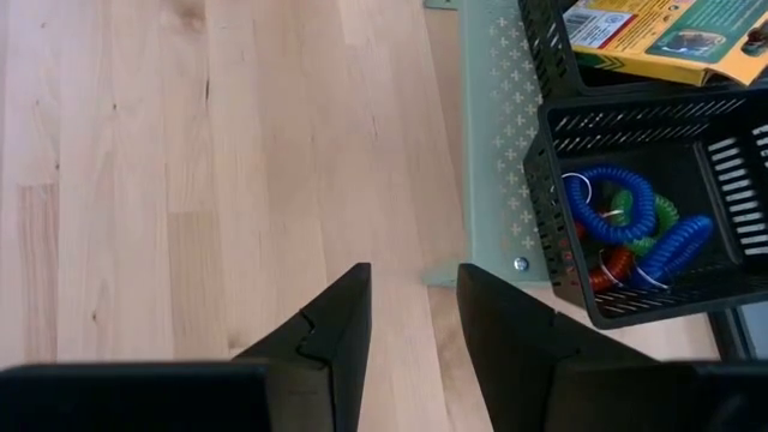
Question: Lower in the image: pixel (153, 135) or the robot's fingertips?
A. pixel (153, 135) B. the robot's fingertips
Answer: B

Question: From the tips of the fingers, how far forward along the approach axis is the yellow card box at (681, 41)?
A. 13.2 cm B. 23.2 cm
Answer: A

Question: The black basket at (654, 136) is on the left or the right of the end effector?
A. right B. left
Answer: A

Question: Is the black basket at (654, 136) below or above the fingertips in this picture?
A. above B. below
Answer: A

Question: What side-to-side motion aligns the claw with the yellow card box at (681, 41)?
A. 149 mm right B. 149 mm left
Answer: A

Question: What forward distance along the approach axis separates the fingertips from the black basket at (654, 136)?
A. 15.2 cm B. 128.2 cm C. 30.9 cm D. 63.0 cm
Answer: A

